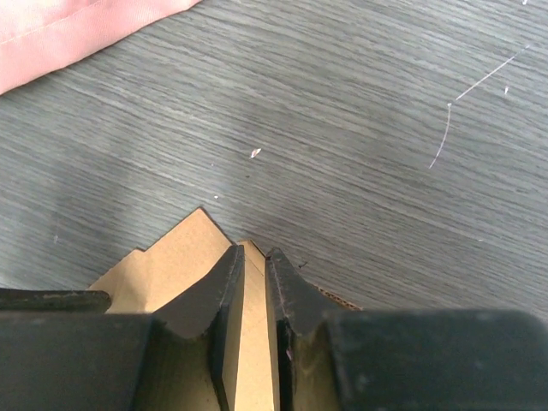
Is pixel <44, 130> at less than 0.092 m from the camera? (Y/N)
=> N
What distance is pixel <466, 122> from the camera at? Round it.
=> Roughly 0.17 m
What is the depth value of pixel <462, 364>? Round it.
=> Roughly 0.03 m
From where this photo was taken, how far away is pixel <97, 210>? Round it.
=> Roughly 0.18 m
